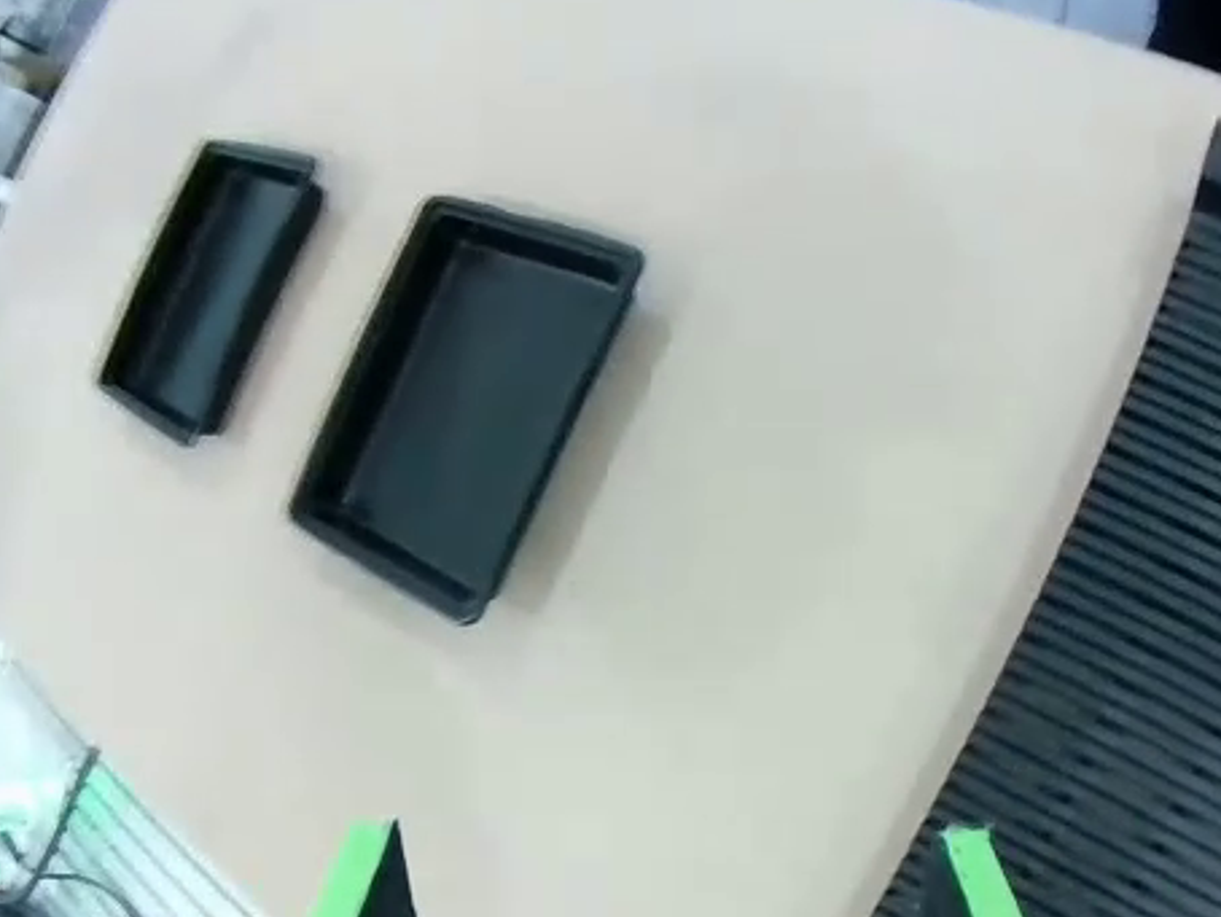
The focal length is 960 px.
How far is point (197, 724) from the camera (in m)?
0.541
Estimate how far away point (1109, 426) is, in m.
0.359
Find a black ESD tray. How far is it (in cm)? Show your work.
Position in the image: (493, 326)
Edges: (378, 575), (541, 221)
Size in the image = sqrt((541 - 378)^2 + (575 - 221)^2) = 390 px
True size: about 19.0 cm
Distance = focal length * true size / size in the image = 960 * 19.0 / 390 = 46.8 cm
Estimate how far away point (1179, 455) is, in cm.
32.7
